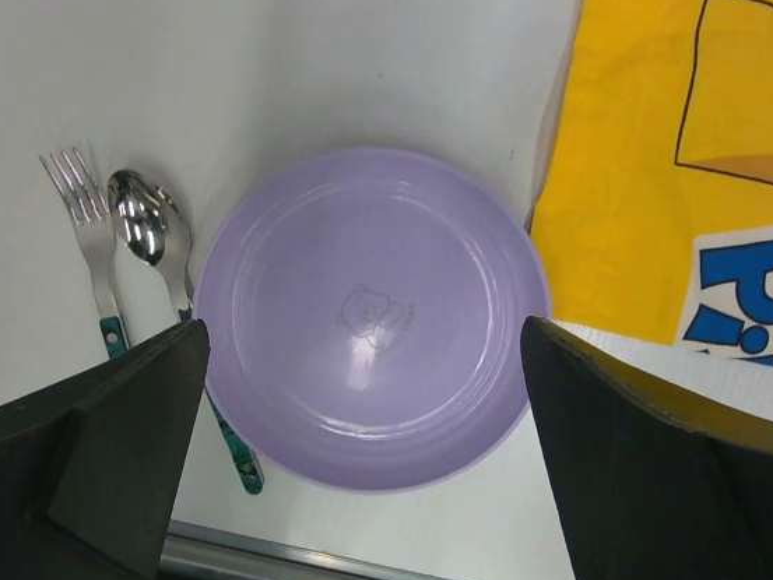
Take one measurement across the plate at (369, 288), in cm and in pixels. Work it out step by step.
Physical span ~ 20.2 cm
Opposite edges: (327, 484), (410, 152)
Span in pixels = sqrt((410 - 327)**2 + (484 - 152)**2) = 342 px
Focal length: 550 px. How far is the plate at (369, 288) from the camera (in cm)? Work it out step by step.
Distance = focal length * physical span / span in pixels = 550 * 20.2 / 342 = 32.5 cm
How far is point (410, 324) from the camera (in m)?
0.33
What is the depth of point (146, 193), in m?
0.30
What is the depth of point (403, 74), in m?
0.30
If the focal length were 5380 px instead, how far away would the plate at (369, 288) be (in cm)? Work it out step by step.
Distance = focal length * physical span / span in pixels = 5380 * 20.2 / 342 = 317.8 cm
